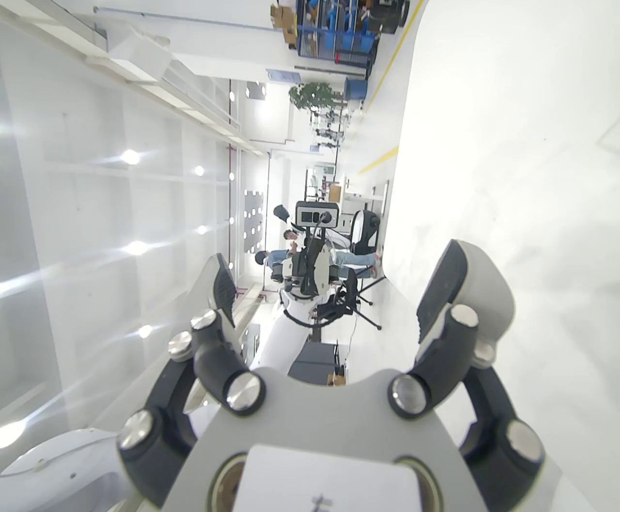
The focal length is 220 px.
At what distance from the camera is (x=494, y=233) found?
211 millimetres

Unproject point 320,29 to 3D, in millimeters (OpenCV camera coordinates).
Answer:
(-146, -3731, 3840)

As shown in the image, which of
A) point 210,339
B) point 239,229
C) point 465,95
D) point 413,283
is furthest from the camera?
point 239,229

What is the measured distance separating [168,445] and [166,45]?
19.798 ft

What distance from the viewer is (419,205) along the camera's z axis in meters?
0.37

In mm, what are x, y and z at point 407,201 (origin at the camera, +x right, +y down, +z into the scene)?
(157, -75, 432)

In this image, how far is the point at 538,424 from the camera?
0.518 ft

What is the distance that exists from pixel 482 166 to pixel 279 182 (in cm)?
726.7

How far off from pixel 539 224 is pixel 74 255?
4876 millimetres

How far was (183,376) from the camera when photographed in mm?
71

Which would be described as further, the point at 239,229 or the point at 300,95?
the point at 239,229

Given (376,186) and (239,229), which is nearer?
(376,186)

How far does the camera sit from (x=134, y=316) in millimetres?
3961

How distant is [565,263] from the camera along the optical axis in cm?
15.0

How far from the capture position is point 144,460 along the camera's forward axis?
2.08 inches

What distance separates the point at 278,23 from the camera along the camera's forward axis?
12.563 ft

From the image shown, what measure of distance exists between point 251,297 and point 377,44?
7213 mm

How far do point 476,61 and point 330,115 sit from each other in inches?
253.67

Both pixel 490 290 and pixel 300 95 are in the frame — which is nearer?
pixel 490 290

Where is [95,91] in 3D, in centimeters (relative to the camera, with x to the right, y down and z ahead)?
(-377.7, -239.8, 348.5)

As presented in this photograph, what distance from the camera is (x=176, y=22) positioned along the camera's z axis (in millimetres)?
3902

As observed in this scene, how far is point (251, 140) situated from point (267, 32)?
10.568 ft

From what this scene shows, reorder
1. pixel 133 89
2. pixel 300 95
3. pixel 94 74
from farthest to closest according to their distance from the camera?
pixel 300 95, pixel 133 89, pixel 94 74
